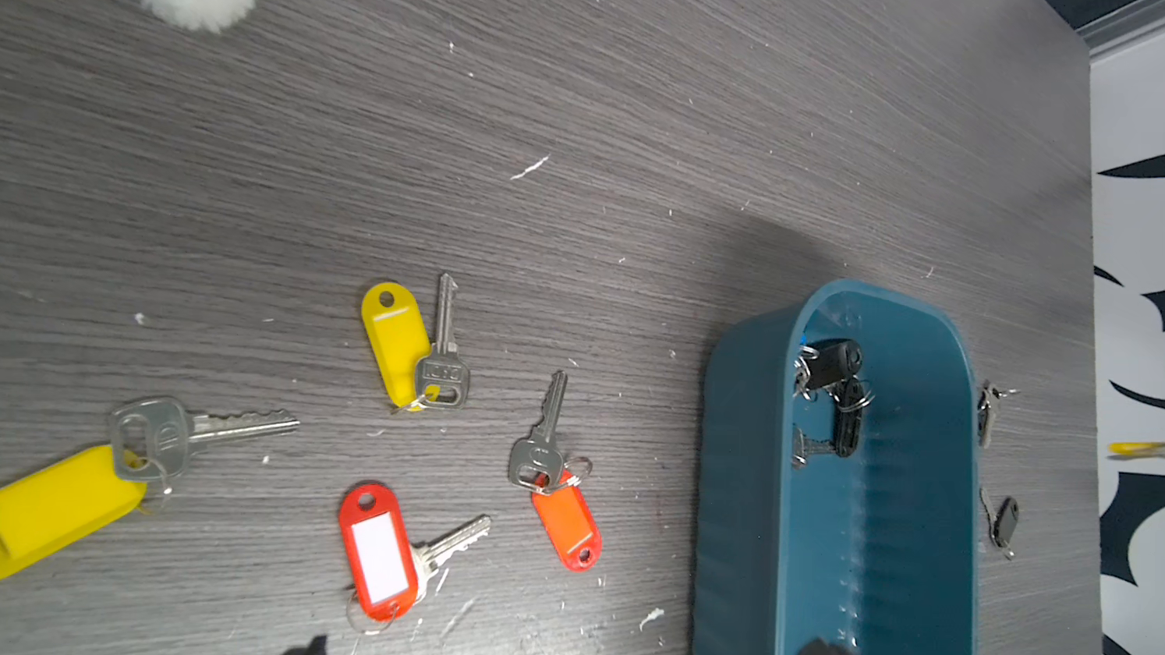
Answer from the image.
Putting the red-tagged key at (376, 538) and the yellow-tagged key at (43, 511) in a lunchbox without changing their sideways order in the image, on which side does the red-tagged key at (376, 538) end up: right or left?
right
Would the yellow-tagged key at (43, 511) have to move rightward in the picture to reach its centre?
yes
